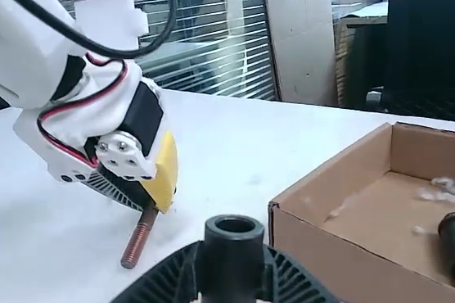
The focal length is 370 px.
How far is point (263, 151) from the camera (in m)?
0.37
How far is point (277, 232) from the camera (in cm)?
20.7
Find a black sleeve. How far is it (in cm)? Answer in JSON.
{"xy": [232, 299], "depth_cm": 12.0}
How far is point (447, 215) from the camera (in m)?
0.22
